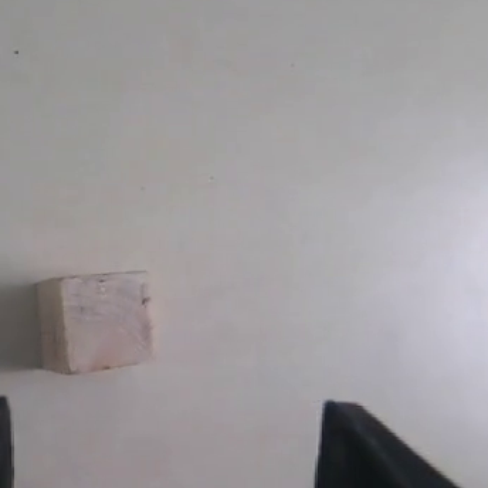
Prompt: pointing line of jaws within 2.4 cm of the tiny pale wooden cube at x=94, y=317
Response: Nope

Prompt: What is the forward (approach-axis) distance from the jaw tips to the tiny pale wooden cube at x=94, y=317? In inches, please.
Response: 6.2 in in the pointing direction.

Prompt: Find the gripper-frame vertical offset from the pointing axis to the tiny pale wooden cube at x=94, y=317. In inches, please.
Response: Shift 1.9 in down.

